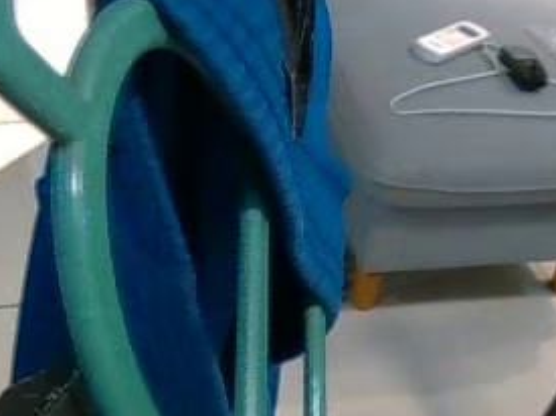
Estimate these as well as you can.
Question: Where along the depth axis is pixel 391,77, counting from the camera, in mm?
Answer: It's roughly 1023 millimeters from the lens.

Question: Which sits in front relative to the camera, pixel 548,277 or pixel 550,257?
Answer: It looks like pixel 550,257 is nearer.

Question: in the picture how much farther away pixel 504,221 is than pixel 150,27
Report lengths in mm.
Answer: The gap is 873 millimeters.

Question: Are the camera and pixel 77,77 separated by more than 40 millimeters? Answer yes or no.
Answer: Yes.

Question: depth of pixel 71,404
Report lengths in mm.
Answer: Close to 89 millimeters.

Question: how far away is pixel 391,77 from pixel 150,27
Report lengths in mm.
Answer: I get 938 millimeters.

